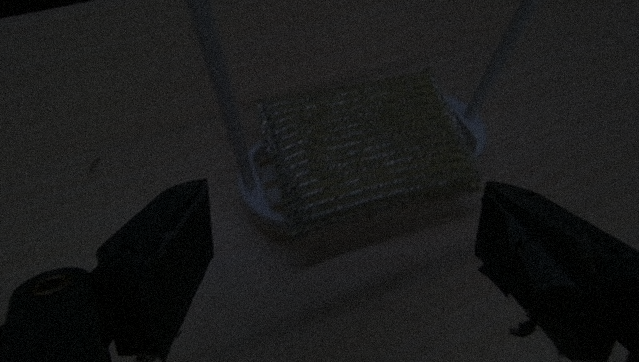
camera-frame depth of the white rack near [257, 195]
207 mm.
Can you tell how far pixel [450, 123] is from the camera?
218 mm.
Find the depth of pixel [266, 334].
192 mm.
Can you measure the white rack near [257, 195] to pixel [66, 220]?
134 mm.
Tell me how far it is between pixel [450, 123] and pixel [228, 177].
152 mm.
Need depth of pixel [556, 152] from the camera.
257 mm.
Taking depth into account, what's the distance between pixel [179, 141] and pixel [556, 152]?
282 mm.
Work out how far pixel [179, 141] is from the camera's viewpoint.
261 mm.
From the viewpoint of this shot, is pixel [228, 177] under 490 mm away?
Yes.
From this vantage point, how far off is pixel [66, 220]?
226 mm.
